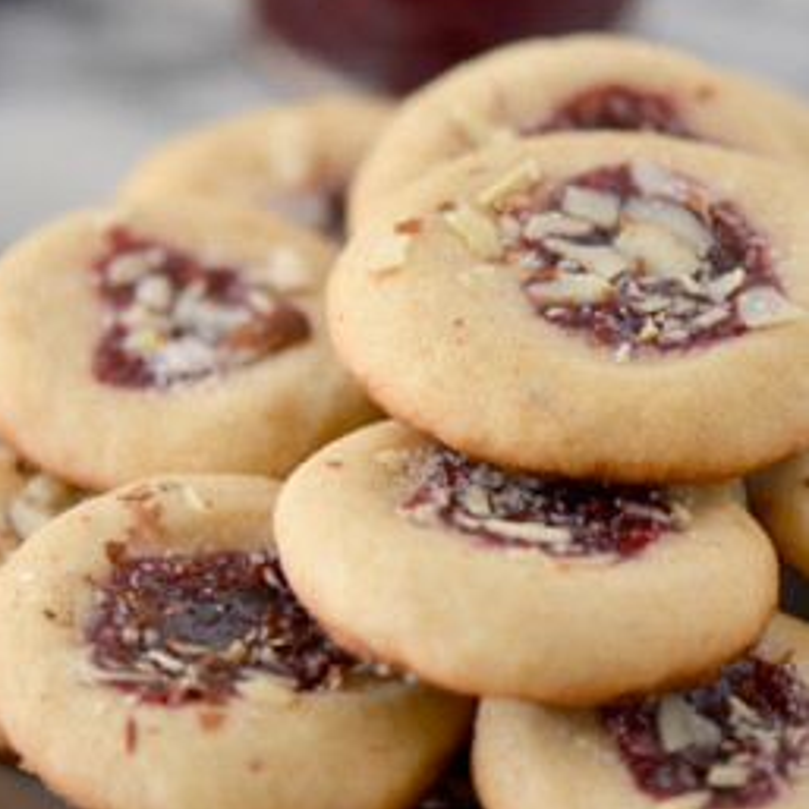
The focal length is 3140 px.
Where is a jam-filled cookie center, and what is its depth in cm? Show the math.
Position in the image: (646, 262)
Edges: (511, 228), (797, 313)
Size in the image = √((797 − 511)² + (313 − 228)²) = 298 px
Actual size ≈ 3.1 cm
Distance from the camera = focal length × actual size ÷ size in the image = 3140 × 3.1 ÷ 298 = 32.7 cm
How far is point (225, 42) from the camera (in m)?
0.504
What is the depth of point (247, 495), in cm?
32.4
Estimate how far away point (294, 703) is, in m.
0.302
